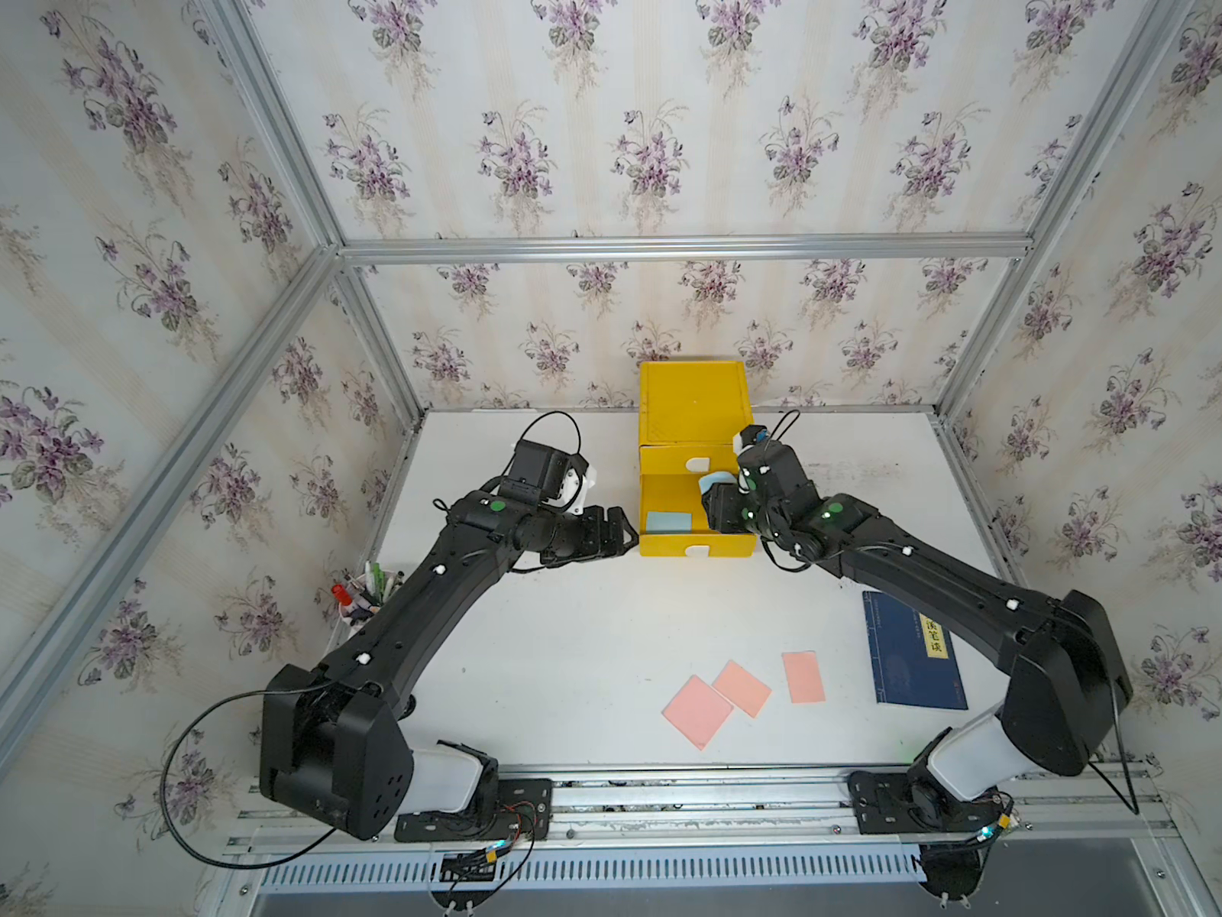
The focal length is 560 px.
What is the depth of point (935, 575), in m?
0.516
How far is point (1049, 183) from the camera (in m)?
0.909
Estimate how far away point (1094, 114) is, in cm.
82.0
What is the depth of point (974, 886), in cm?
69.6
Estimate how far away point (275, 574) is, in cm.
82.9
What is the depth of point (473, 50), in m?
0.772
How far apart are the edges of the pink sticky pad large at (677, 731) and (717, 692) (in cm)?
8.1
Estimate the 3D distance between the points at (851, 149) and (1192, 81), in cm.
41.7
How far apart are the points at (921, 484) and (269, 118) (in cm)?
124.5
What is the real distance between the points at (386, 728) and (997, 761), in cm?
56.0
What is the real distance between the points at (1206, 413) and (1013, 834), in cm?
59.5
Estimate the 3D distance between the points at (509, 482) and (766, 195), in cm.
65.8
